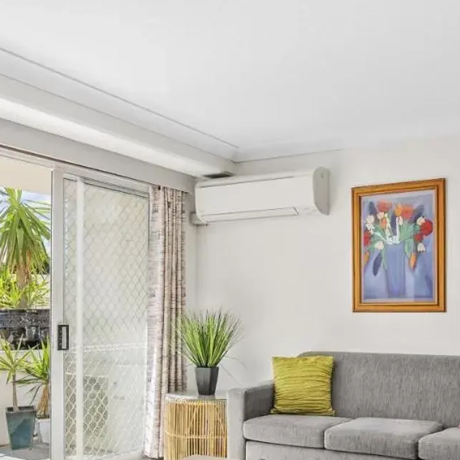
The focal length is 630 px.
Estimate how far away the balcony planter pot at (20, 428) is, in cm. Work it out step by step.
Edges: (20, 406), (20, 449)
Real size ≈ 38.5 cm
Size in pixels = 449 - 406 = 43 px
Distance = focal length · real size / size in pixels = 630 · 38.5 / 43 = 564.1 cm
